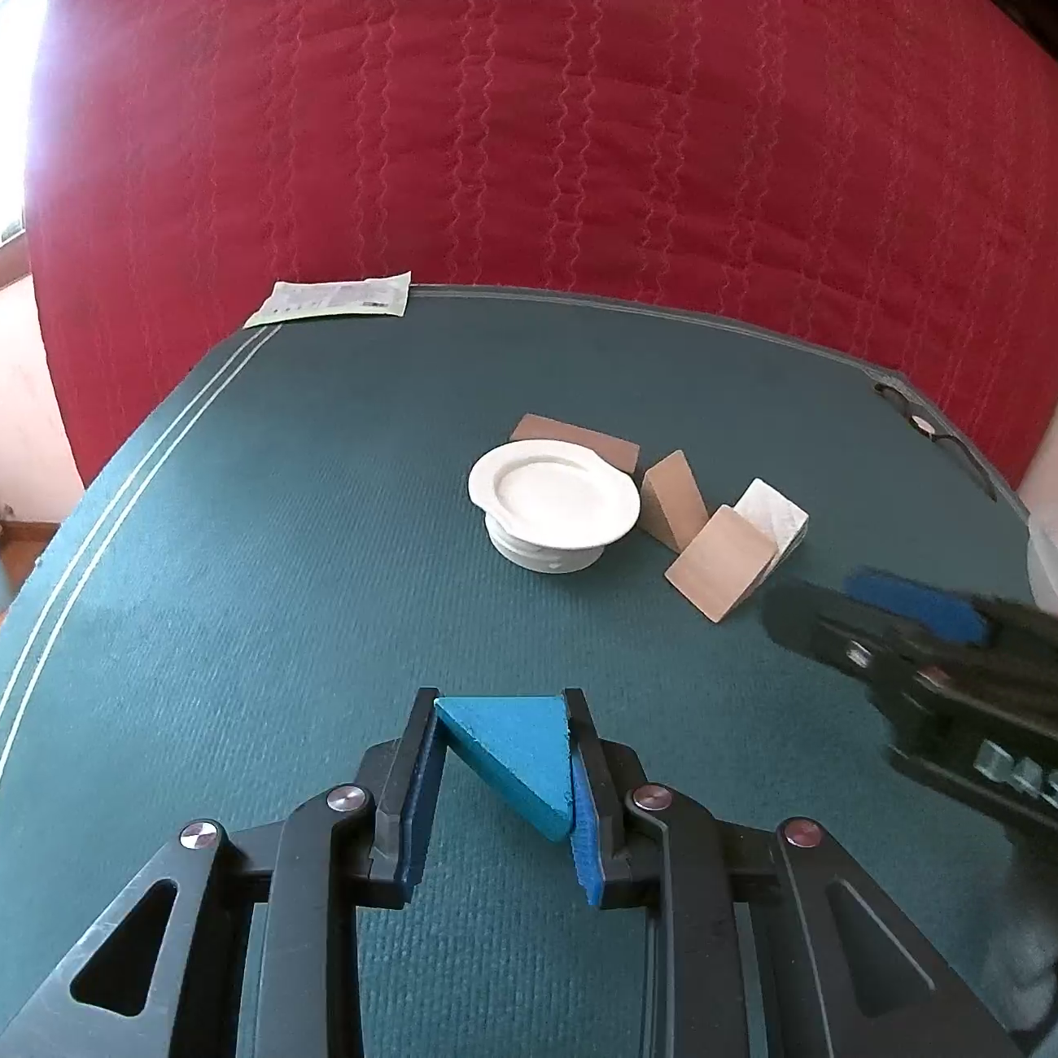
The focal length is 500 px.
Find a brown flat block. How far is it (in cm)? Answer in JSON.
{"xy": [609, 448], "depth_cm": 22.8}
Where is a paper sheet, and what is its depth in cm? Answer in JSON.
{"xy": [334, 300], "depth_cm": 38.1}
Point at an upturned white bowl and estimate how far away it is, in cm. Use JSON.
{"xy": [554, 501], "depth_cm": 19.0}
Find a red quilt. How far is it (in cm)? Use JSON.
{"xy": [544, 163], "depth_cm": 37.3}
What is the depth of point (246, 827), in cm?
11.5
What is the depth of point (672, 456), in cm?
20.5
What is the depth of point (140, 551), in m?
0.182
